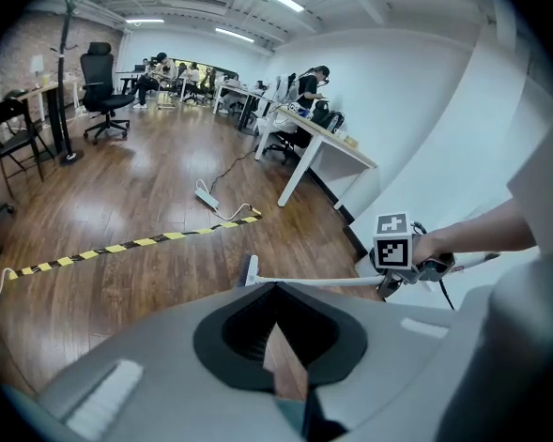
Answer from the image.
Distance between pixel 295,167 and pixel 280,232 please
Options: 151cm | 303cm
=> 151cm
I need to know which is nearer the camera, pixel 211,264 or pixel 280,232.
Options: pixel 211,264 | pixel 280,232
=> pixel 211,264
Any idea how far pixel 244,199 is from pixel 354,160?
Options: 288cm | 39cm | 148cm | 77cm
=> 148cm
